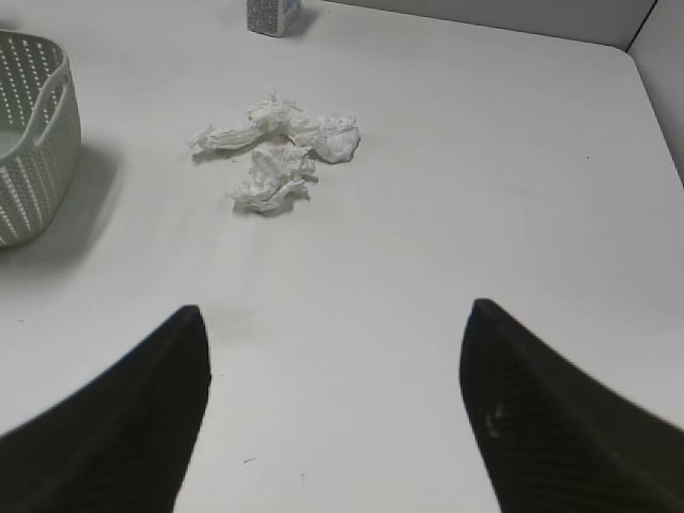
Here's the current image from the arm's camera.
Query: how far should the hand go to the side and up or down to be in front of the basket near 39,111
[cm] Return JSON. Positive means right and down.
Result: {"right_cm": -19, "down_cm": -1}
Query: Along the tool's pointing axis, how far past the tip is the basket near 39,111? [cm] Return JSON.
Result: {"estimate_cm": 24}
